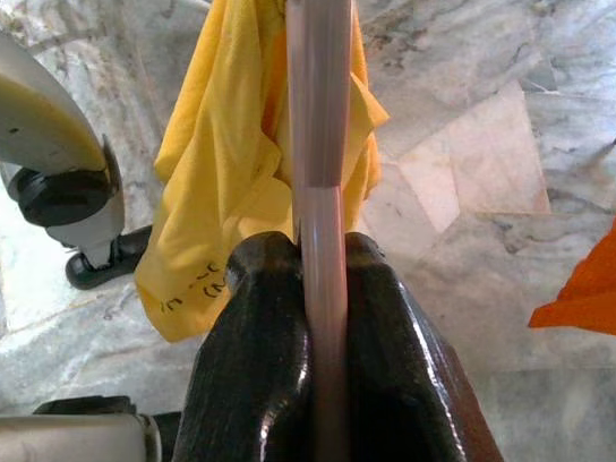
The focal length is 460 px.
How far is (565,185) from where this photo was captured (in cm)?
96.5

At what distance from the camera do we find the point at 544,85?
41.22 inches

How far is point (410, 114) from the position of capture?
3.158 ft

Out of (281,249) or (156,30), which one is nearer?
(281,249)

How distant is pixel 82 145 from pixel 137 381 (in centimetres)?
43.5

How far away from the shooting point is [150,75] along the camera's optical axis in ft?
2.922

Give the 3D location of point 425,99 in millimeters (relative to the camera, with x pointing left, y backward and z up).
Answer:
(-251, -981, 282)

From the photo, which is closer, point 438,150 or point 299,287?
point 299,287

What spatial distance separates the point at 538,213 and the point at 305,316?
987mm

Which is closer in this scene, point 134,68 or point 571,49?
point 134,68

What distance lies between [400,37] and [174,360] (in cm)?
82.3

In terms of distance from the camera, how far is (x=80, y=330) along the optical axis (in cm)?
71.6

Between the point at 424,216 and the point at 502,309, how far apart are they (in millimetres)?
226

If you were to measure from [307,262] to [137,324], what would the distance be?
73.2cm

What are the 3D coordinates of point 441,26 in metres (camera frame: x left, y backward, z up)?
(-0.306, -1.057, 0.471)

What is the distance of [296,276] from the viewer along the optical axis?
72 mm

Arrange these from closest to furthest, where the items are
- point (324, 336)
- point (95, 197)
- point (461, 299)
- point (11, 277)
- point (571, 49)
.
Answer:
point (324, 336)
point (95, 197)
point (11, 277)
point (461, 299)
point (571, 49)

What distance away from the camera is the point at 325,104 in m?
0.068

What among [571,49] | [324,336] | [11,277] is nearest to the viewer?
[324,336]

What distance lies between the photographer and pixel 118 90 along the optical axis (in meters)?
0.868

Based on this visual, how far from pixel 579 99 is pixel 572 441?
2.419ft

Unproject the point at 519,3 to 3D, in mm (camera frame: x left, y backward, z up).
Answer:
(-517, -1122, 556)

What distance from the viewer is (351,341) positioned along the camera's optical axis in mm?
64
